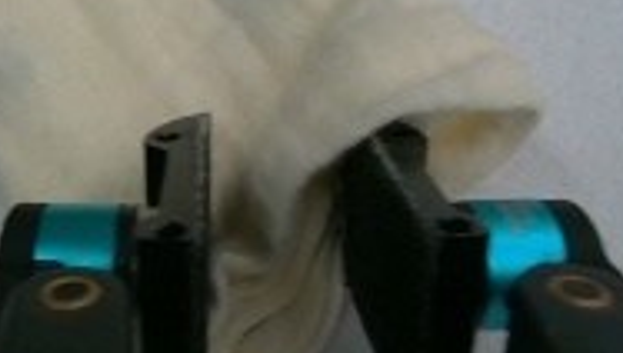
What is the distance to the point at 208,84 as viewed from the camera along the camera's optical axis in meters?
0.112

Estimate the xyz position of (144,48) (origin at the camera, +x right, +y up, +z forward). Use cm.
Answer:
(-2.8, 2.1, 11.8)

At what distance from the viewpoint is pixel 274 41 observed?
0.115 meters

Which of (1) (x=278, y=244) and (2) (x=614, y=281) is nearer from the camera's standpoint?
(2) (x=614, y=281)

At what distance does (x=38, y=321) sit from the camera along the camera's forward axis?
0.060m

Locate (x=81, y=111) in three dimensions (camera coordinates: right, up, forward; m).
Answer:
(-0.037, 0.010, 0.111)

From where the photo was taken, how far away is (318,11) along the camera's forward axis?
0.385ft

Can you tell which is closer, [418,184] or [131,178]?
[418,184]

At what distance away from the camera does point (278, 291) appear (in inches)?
3.84

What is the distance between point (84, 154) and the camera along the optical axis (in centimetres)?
10.7

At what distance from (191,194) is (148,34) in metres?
0.052

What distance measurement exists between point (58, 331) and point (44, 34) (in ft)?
0.249

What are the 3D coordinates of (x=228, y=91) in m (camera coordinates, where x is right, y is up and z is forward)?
(-0.013, 0.013, 0.110)

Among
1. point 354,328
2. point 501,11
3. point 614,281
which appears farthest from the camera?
point 501,11

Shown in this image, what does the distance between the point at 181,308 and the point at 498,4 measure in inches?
3.55

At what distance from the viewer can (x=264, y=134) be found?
0.339ft

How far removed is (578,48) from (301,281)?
2.63 inches

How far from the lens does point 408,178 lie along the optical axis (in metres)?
0.085

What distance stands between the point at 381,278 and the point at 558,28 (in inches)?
2.70

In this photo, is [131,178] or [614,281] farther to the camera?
[131,178]

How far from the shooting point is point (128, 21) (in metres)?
0.122

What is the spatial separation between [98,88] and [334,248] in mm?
46

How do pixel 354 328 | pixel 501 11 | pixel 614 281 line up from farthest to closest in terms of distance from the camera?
pixel 501 11 > pixel 354 328 > pixel 614 281
